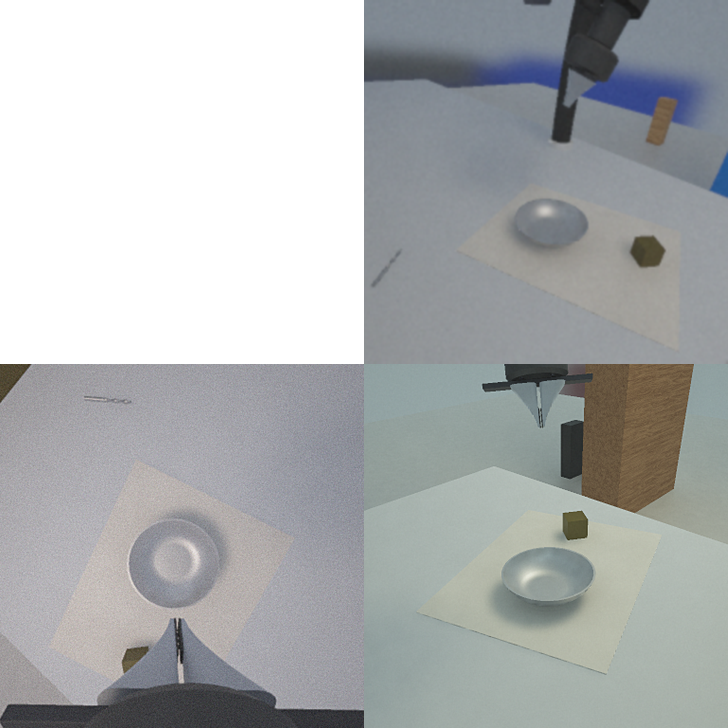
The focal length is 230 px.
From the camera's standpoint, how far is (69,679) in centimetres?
38.7

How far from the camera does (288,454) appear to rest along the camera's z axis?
0.367 metres

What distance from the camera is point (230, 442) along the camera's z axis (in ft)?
1.186

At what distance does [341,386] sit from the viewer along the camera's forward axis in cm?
36.1

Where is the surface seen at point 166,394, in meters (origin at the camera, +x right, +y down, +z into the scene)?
(-0.028, -0.235, 0.351)

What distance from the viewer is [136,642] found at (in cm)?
38.3

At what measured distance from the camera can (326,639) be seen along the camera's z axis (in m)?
0.396

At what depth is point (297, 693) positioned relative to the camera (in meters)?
0.403

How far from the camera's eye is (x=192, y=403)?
0.354 meters

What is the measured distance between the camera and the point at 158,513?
0.365m
